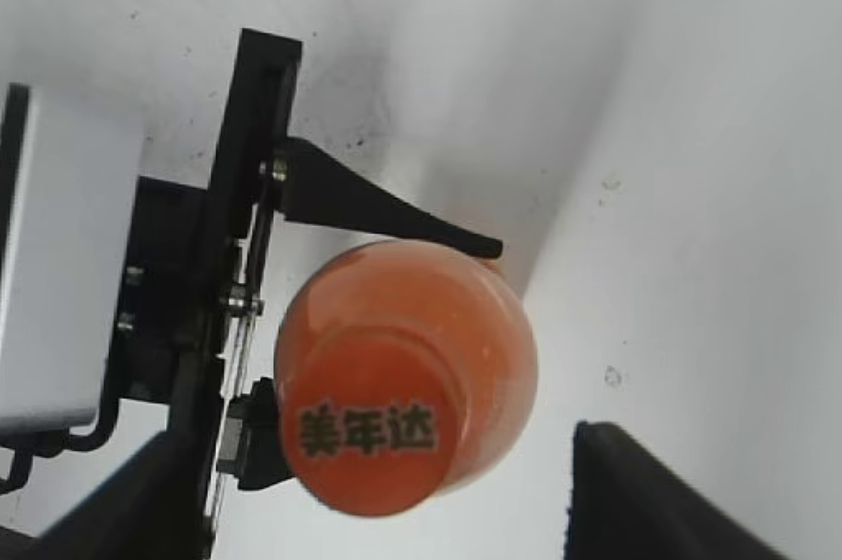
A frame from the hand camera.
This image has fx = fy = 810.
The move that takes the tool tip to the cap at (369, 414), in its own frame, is 0 cm to the left, 1 cm up and 1 cm forward.
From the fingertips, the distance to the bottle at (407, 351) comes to 2 cm.
